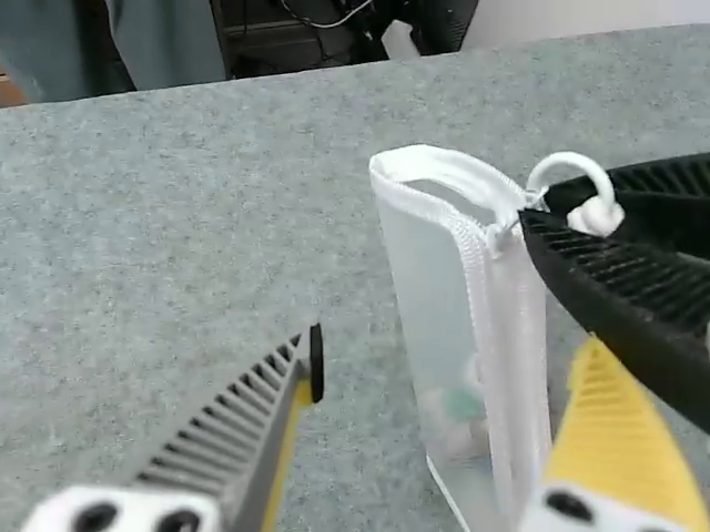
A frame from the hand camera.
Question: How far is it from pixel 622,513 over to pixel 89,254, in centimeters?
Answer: About 39.6 centimeters.

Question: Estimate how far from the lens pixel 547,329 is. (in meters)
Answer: Somewhere near 0.391 meters.

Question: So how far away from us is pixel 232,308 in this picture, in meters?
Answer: Close to 0.377 meters.

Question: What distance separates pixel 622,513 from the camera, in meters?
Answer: Depth: 0.068 meters.

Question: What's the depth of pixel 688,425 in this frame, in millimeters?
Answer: It's about 370 millimeters away.

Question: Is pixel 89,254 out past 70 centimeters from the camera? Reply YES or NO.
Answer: NO

